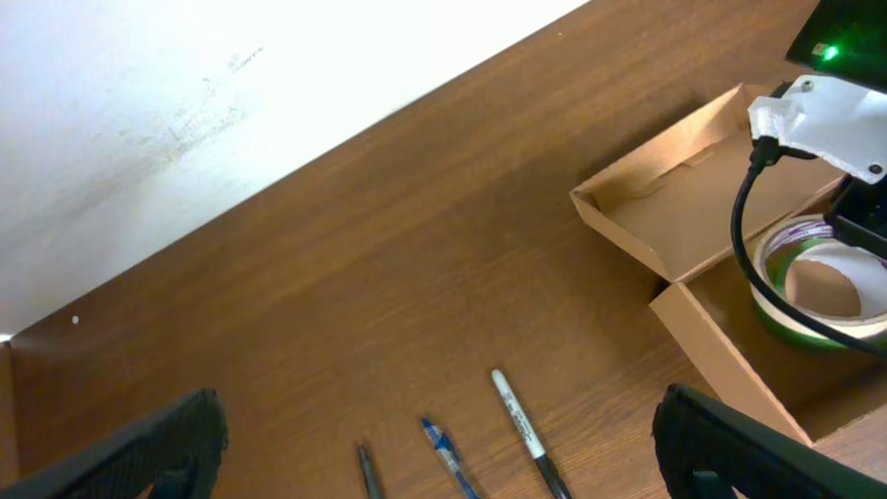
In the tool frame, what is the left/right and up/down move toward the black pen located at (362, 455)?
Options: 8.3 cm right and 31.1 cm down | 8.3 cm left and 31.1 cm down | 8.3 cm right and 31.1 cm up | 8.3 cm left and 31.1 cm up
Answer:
8.3 cm left and 31.1 cm down
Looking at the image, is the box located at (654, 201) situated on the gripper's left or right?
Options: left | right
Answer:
right
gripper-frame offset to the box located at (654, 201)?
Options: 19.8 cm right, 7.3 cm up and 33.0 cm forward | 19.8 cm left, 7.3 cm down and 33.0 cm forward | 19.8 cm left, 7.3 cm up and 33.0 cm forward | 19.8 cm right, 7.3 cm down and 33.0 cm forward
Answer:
19.8 cm right, 7.3 cm down and 33.0 cm forward
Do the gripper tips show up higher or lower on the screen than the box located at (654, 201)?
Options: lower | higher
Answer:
lower
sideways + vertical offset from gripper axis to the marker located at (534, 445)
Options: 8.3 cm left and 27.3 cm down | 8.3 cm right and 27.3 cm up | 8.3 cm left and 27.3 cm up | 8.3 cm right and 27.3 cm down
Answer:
8.3 cm right and 27.3 cm down
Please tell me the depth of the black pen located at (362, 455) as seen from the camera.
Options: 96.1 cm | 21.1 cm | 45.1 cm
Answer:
45.1 cm
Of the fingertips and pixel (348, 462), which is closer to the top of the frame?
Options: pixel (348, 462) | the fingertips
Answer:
the fingertips
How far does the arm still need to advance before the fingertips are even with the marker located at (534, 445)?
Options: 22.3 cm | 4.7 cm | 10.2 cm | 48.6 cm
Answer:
22.3 cm
